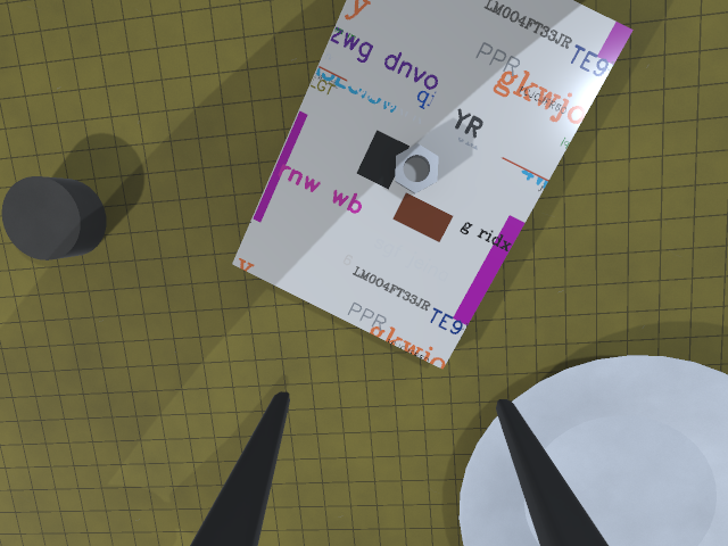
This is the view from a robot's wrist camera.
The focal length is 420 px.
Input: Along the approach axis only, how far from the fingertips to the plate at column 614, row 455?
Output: 11.2 cm
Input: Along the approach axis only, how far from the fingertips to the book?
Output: 18.9 cm
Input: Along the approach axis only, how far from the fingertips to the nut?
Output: 16.5 cm
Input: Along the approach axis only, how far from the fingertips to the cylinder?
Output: 17.2 cm
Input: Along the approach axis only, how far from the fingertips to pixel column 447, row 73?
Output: 19.4 cm
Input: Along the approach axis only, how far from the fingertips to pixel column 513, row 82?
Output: 19.0 cm
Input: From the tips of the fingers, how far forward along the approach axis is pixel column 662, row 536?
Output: 8.9 cm
